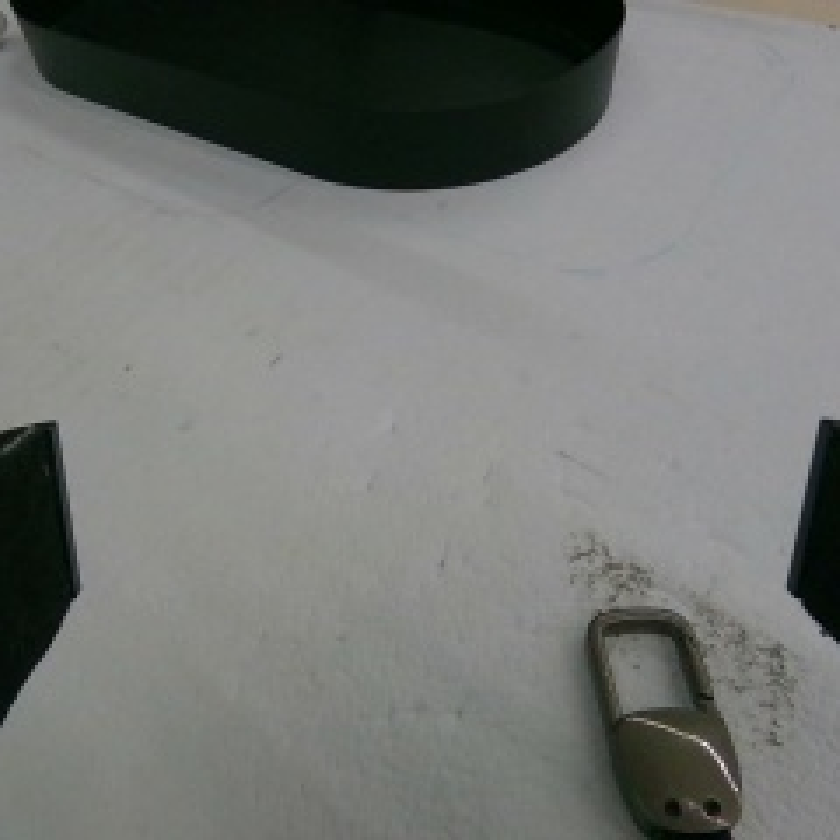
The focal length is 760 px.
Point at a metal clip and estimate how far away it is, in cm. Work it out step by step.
Position in the image: (677, 764)
Edge pixels: (611, 733), (717, 710)
Size in pixels = √((717 - 611)² + (733 - 710)²) = 108 px
Physical size ≈ 2.1 cm
Depth = focal length × physical size / size in pixels = 760 × 2.1 / 108 = 14.8 cm
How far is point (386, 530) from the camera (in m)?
0.179
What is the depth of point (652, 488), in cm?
17.9
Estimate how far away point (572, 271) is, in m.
0.233
